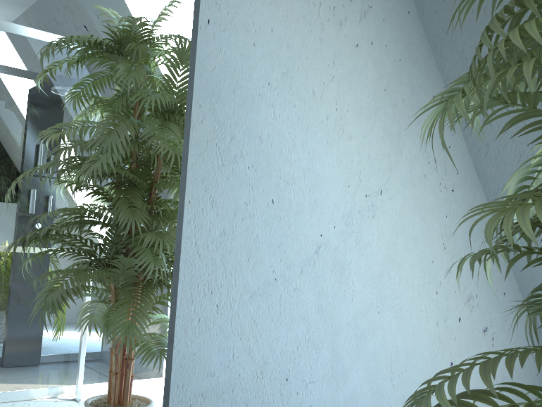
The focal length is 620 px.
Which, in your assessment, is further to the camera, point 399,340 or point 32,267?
point 399,340

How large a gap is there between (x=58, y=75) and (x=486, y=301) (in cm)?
180

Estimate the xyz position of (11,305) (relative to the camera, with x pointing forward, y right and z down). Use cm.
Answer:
(138, -57, 22)

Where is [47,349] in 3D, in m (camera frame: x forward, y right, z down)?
(1.43, -0.51, 0.33)

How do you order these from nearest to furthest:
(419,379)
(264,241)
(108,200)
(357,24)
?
1. (108,200)
2. (264,241)
3. (357,24)
4. (419,379)

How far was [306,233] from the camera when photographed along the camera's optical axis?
1882 mm

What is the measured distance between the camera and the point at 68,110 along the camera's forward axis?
146 centimetres

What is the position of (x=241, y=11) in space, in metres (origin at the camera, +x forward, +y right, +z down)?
(1.75, -0.08, -0.54)

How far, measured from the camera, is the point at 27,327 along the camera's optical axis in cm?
140

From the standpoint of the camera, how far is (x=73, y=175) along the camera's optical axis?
1.47 m

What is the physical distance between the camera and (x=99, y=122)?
151 centimetres

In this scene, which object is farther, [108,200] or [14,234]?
[108,200]

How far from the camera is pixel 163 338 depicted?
1.60m

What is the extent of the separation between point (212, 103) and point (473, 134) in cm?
113

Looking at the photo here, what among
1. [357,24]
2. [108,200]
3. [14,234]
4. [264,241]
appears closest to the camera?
[14,234]

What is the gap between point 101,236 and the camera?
4.94 feet

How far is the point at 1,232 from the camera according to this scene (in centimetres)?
137

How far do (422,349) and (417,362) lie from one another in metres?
0.05

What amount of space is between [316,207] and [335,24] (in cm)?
58

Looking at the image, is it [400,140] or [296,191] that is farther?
[400,140]

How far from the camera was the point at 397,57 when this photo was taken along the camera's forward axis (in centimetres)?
215

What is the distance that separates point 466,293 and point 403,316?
1.20 feet

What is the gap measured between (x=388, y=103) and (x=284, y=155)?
19.6 inches
